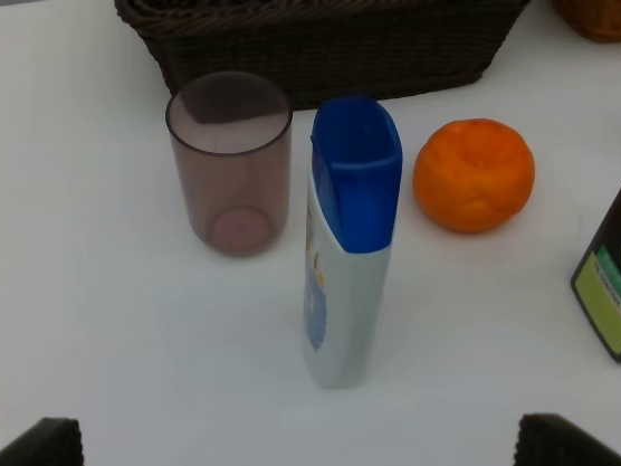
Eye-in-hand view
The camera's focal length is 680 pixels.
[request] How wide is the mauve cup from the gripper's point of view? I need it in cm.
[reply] 6.4 centimeters
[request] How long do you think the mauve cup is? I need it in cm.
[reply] 11.2 centimeters
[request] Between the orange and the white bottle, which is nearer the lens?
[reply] the white bottle
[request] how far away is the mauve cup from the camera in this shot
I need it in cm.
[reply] 35.6 centimeters
